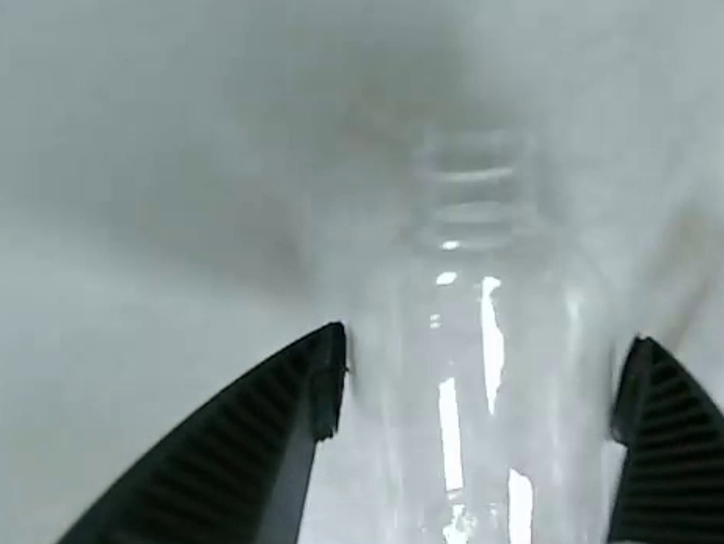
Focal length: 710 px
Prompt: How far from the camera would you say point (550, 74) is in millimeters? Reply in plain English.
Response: Close to 128 mm.

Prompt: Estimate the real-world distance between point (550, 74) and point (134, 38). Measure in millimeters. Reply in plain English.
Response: About 74 mm, straight-line.

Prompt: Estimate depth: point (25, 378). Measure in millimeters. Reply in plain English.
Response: Looks like 144 mm.

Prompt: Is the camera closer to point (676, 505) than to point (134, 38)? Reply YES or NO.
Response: YES.

